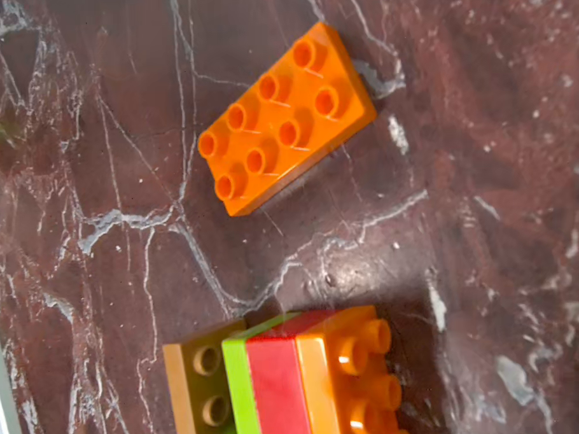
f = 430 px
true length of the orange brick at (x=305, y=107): 62 millimeters.
